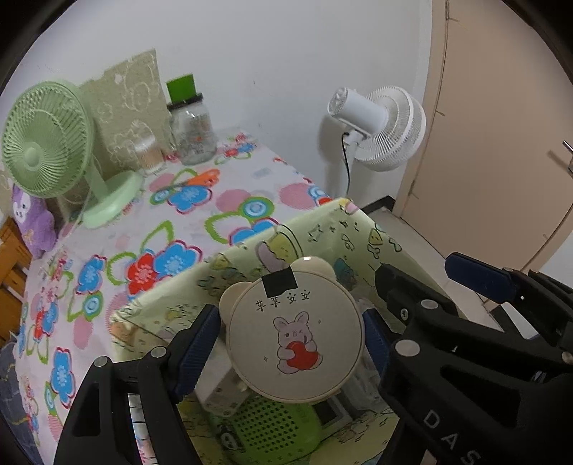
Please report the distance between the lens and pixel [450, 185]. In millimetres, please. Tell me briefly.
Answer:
Pixel [450, 185] lies at roughly 844 mm from the camera.
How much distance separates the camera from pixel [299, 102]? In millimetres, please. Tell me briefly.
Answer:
Looking through the camera, pixel [299, 102] is about 556 mm away.
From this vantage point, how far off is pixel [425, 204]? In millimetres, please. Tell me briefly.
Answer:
The depth of pixel [425, 204] is 1060 mm.
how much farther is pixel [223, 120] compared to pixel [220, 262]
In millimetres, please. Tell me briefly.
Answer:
Along the optical axis, pixel [223, 120] is offset behind pixel [220, 262] by 354 mm.
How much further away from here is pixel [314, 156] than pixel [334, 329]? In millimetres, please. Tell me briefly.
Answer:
Compared with pixel [334, 329], pixel [314, 156] is farther from the lens by 636 mm.
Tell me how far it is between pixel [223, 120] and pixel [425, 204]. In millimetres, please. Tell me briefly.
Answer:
The distance separating pixel [223, 120] and pixel [425, 204] is roughly 1108 mm.
